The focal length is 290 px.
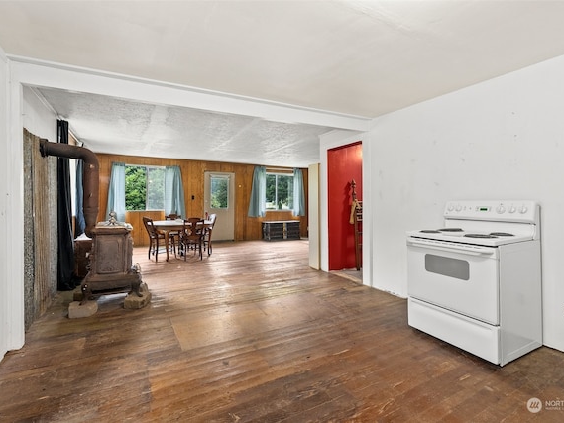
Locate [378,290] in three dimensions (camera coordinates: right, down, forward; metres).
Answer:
(1.27, 1.05, 3.83)

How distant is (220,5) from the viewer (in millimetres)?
1621

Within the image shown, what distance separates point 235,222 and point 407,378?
7590mm

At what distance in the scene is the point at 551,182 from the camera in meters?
2.25

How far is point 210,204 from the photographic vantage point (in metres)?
8.67

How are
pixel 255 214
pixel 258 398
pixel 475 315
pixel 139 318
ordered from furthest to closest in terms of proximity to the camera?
pixel 255 214 → pixel 139 318 → pixel 475 315 → pixel 258 398

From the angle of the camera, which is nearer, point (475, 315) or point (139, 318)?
point (475, 315)

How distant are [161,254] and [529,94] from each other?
6636 mm

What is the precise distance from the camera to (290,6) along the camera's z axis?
1.61 metres

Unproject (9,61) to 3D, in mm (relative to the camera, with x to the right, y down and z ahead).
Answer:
(-2097, -1152, 2247)

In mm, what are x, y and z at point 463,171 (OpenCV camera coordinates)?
(1781, -390, 2845)

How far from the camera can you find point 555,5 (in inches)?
63.6

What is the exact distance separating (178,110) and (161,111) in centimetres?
25

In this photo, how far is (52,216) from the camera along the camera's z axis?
3.45 m

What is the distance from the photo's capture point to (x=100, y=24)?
5.95ft

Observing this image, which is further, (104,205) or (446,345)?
(104,205)

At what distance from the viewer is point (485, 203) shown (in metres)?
2.58

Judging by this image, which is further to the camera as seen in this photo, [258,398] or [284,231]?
[284,231]

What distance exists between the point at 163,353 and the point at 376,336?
1.76 m

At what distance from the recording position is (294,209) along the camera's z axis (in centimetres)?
1001

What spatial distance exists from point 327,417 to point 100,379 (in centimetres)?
147

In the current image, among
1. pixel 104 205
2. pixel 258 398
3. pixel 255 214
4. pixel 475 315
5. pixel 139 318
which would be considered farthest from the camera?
pixel 255 214

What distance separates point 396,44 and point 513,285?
191cm
